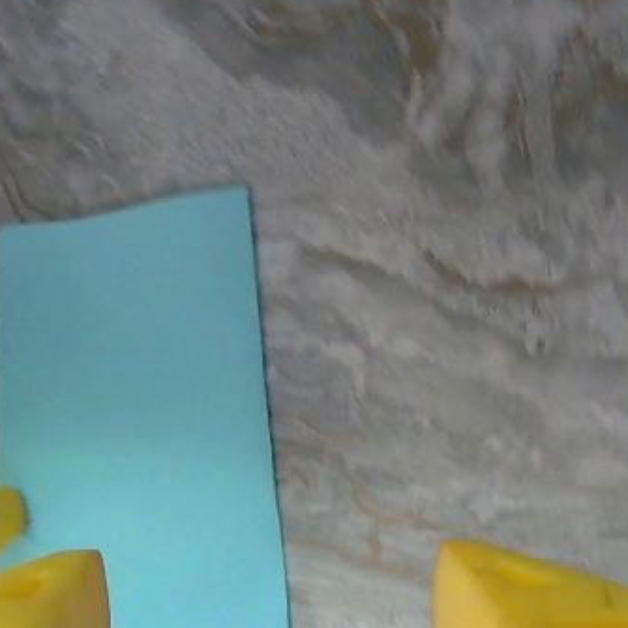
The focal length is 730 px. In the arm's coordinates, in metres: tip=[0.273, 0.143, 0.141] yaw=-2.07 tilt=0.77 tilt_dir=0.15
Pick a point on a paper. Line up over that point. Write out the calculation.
Paper: at (130, 417)
Where the gripper would land: (501, 486)
Error right in the image ≈ -0.130 m
Error up in the image ≈ 0.021 m
Image right, in the arm's axes = (cos(yaw), sin(yaw)) = (cos(-2.07), sin(-2.07)) = (-0.479, -0.878)
Image up, in the arm's axes = (-sin(yaw), cos(yaw)) = (0.878, -0.479)
Move = error right · image right + error up · image up = -0.130 · (-0.479, -0.878) + 0.021 · (0.878, -0.479) = (0.081, 0.104) m
New position = tip + move = (0.273, 0.143) + (0.081, 0.104) = (0.354, 0.247) m
Length of the move = √(0.081² + 0.104²) = 0.132 m
Lined up already (within 0.02 m)? 0.132 ≥ 0.02, so no
